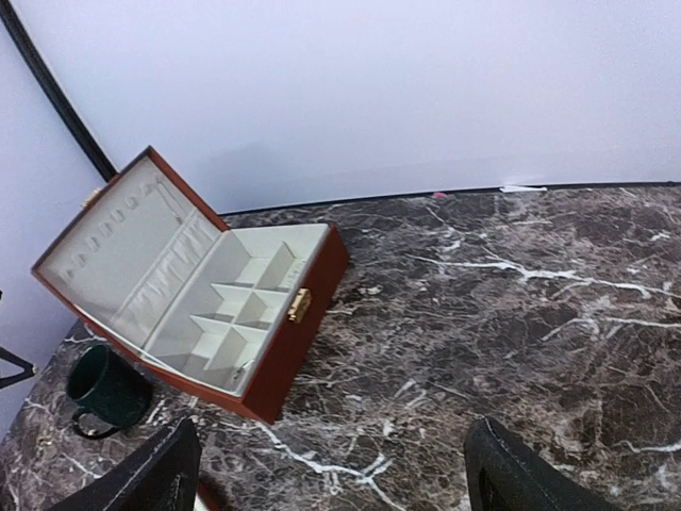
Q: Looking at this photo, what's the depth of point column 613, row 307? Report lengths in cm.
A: 27.1
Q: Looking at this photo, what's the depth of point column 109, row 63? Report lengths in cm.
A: 53.8
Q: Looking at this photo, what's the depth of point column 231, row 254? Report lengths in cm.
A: 51.0
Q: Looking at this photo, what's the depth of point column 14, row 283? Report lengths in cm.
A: 57.4
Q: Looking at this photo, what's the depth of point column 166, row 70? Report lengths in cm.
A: 51.9
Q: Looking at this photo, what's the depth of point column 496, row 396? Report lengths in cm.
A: 26.9
